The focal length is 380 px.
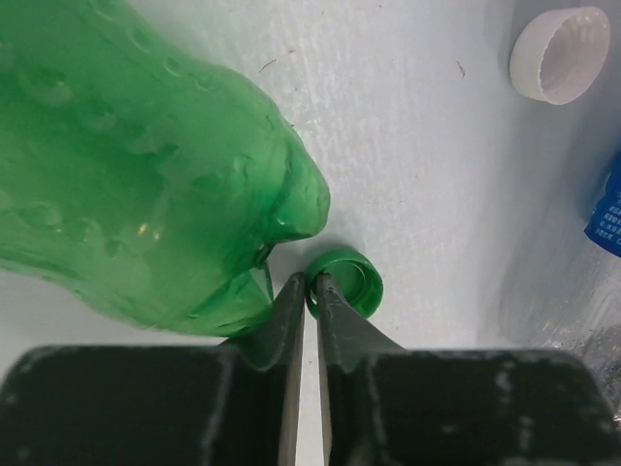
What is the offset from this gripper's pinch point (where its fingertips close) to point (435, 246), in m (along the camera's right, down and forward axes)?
(0.057, -0.013, 0.022)

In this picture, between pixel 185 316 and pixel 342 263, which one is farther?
pixel 342 263

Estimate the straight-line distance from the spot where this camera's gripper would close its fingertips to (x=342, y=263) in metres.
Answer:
0.015

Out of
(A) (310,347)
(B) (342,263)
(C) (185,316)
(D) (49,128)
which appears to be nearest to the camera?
(D) (49,128)

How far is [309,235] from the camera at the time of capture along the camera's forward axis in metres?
0.083

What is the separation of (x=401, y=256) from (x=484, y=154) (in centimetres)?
5.5

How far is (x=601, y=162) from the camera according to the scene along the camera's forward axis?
18.3cm

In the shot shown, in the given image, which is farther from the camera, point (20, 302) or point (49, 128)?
point (20, 302)

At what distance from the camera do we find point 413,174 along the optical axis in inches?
5.85

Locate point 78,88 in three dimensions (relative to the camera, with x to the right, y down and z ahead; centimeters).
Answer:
(-3.4, -2.1, 5.5)

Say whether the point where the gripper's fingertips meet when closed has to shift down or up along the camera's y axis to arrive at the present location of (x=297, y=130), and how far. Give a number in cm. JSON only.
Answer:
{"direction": "up", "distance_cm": 5.2}

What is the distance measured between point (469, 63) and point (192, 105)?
0.364 feet

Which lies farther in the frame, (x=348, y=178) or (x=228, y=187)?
(x=348, y=178)

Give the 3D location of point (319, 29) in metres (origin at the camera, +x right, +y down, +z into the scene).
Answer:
(0.002, -0.062, 0.113)

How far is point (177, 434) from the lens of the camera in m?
0.029

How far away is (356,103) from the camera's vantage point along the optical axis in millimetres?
127

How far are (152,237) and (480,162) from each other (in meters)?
0.138

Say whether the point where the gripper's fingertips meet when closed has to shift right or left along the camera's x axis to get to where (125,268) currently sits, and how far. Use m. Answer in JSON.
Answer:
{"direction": "left", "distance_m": 0.031}

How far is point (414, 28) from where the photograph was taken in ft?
0.402

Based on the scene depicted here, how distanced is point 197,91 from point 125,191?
22 mm

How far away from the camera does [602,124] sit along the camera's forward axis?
17.2 cm

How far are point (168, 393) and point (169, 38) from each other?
100mm

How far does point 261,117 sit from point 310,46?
55mm

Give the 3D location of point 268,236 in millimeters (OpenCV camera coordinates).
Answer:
(-9, 0, 76)

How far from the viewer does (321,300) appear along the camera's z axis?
0.118 m

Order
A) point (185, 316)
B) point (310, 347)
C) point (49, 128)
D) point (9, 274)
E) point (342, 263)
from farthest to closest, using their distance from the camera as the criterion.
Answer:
point (310, 347)
point (342, 263)
point (9, 274)
point (185, 316)
point (49, 128)

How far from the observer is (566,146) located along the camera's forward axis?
17.0 centimetres
